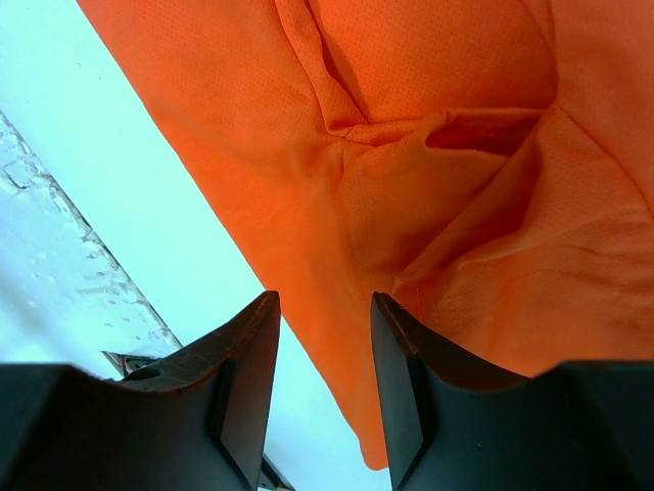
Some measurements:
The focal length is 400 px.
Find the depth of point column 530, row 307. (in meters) 0.163 m
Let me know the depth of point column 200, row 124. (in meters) 0.163 m
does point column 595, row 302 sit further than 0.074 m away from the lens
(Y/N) Y
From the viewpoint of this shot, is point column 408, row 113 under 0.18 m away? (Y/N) Y
